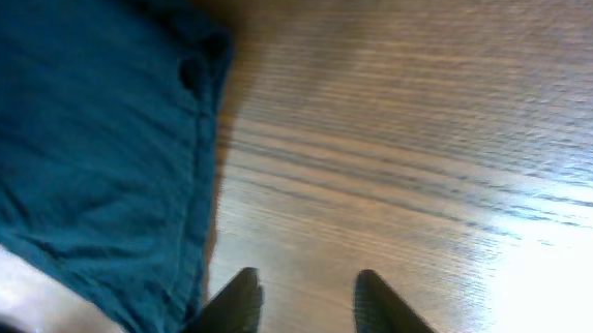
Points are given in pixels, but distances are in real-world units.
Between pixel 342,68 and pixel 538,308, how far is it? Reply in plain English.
Estimated: 136 mm.
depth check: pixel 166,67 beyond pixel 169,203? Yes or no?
No.
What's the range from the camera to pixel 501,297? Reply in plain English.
I'd say 150 mm.
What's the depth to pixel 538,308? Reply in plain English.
The depth is 144 mm.
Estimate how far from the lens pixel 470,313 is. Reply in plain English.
I'd estimate 160 mm.
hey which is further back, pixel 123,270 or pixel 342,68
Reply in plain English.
Pixel 123,270 is farther.
